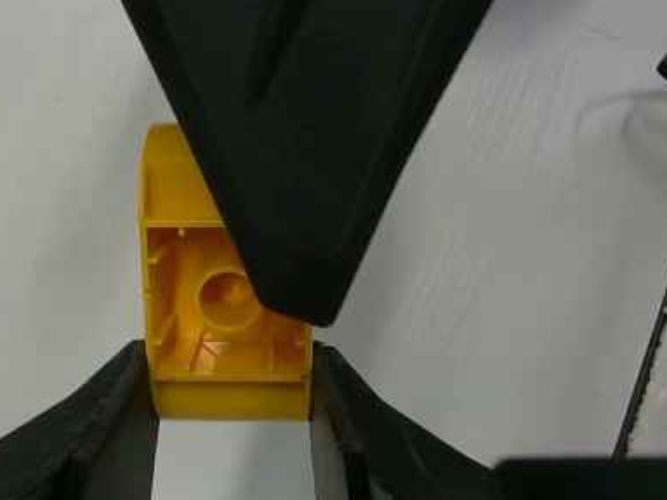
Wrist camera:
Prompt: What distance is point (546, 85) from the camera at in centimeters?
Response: Roughly 37.6 cm.

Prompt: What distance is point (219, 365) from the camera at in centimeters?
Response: Roughly 12.8 cm.

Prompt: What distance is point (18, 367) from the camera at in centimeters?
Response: Roughly 35.5 cm.

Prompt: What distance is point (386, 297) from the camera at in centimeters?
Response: Roughly 36.3 cm.

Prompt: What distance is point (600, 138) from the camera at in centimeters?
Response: Roughly 37.4 cm.

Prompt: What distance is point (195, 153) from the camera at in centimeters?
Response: Roughly 9.4 cm.

